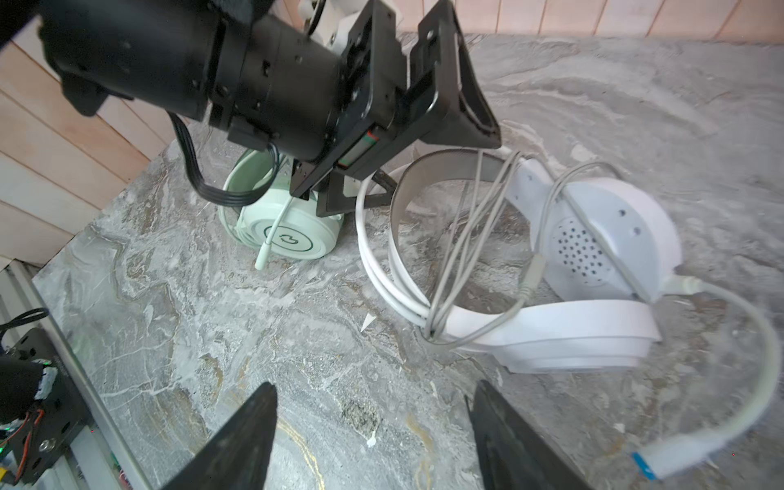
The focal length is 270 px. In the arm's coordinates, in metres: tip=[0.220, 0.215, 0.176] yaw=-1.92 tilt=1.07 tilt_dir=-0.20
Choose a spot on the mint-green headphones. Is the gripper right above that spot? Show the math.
Mint-green headphones: at (292, 237)
Going straight down, the gripper lands at: (423, 415)
Offset right in the image ≈ -0.112 m
Offset up in the image ≈ 0.149 m
Image right, in the arm's axes = (cos(yaw), sin(yaw)) = (cos(-1.92), sin(-1.92)) = (-0.342, -0.940)
Image up, in the arm's axes = (-sin(yaw), cos(yaw)) = (0.940, -0.342)
Move = offset right × image right + offset up × image up = -0.112 × (-0.342, -0.940) + 0.149 × (0.940, -0.342) = (0.178, 0.054) m
New position = tip + move = (0.220, 0.215) + (0.178, 0.054) = (0.398, 0.269) m
Length of the move = √(0.178² + 0.054²) = 0.186 m
Lined up (within 0.02 m)? 0.186 ≥ 0.02, so no
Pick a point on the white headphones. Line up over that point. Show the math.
White headphones: at (602, 242)
Going straight down, the gripper lands at: (423, 415)
Offset right in the image ≈ 0.137 m
Offset up in the image ≈ 0.086 m
Image right, in the arm's axes = (cos(yaw), sin(yaw)) = (cos(-1.92), sin(-1.92)) = (-0.342, -0.940)
Image up, in the arm's axes = (-sin(yaw), cos(yaw)) = (0.940, -0.342)
Move = offset right × image right + offset up × image up = 0.137 × (-0.342, -0.940) + 0.086 × (0.940, -0.342) = (0.034, -0.158) m
New position = tip + move = (0.220, 0.215) + (0.034, -0.158) = (0.254, 0.057) m
Length of the move = √(0.034² + (-0.158)²) = 0.162 m
Lined up to begin with (within 0.02 m)? 0.162 ≥ 0.02, so no
